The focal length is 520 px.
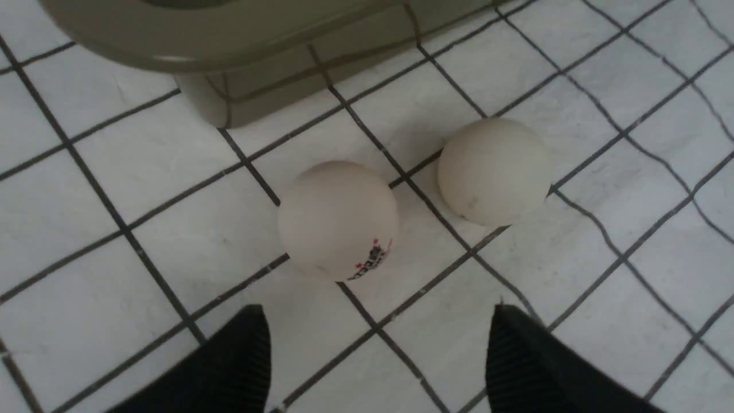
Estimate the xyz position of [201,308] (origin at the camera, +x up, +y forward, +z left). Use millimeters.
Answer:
(-31, 169, 55)

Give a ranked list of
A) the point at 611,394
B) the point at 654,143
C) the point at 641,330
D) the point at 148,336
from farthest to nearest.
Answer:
the point at 654,143
the point at 641,330
the point at 148,336
the point at 611,394

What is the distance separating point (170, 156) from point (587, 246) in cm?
15.9

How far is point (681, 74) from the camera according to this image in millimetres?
249

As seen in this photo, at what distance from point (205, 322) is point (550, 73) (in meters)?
0.18

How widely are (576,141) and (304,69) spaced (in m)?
0.12

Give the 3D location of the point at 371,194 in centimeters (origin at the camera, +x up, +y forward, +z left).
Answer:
(0.6, 15.8, -0.1)

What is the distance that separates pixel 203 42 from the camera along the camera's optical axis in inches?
4.31

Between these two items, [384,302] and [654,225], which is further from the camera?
[654,225]

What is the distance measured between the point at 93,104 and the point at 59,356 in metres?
0.09

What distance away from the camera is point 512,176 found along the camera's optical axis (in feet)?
0.57

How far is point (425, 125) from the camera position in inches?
8.41

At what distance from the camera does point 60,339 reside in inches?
6.28

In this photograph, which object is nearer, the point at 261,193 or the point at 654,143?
the point at 261,193

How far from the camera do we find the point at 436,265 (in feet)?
0.61

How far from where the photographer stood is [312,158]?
0.20m

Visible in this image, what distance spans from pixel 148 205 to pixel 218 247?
29mm

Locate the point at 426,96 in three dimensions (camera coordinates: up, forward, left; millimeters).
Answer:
(49, 219, -24)

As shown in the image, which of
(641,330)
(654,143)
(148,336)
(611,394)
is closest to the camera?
(611,394)

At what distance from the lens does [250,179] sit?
19.1 cm

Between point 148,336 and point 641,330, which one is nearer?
point 148,336

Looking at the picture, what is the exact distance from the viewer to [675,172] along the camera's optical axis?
0.729 feet

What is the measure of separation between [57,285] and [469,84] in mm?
174
